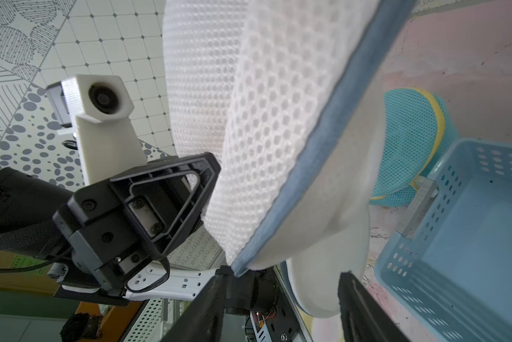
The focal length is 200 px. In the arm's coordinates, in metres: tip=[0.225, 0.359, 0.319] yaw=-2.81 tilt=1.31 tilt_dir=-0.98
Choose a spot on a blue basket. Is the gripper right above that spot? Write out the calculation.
Blue basket: at (494, 243)
Where the gripper would land: (446, 340)
Gap right in the picture ~ 0.097 m
Gap up in the picture ~ 0.086 m
Picture right, in the arm's axes = (cos(yaw), sin(yaw)) = (cos(-2.81), sin(-2.81)) = (-0.946, -0.326)
Picture up, in the arm's axes = (-sin(yaw), cos(yaw)) = (0.326, -0.946)
Move = gap right * picture right + gap up * picture up = 0.097 * (-0.946, -0.326) + 0.086 * (0.326, -0.946) = (-0.064, -0.113) m
Goal = tip + move = (0.225, 0.359) + (-0.064, -0.113) = (0.161, 0.246) m
Length of the move = sqrt((-0.064)**2 + (-0.113)**2) = 0.130 m
Lined up (within 0.02 m)? 0.130 >= 0.02, so no
